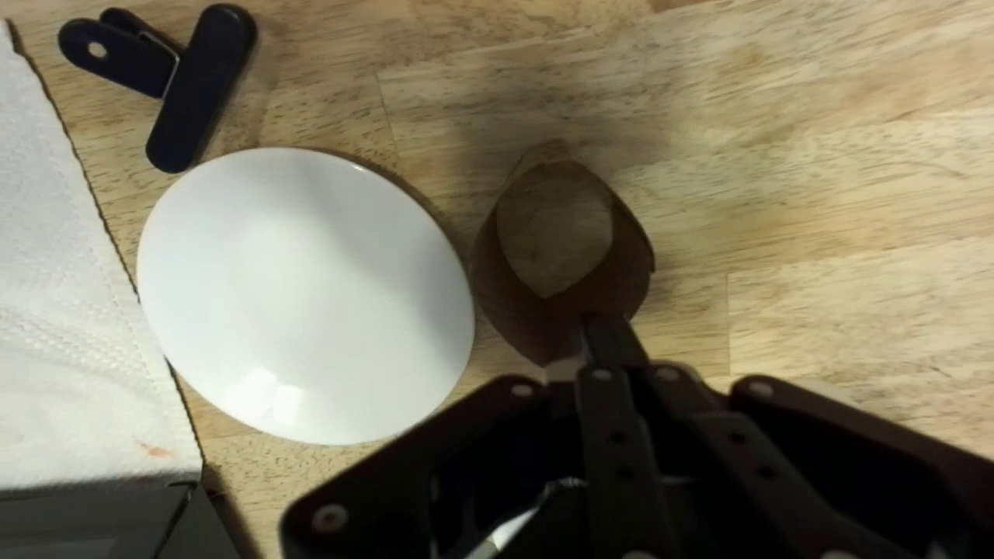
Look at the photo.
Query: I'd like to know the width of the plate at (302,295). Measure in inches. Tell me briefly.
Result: Around 6.7 in, I'd say.
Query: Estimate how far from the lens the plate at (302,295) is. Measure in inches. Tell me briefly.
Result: The depth is 11.8 in.
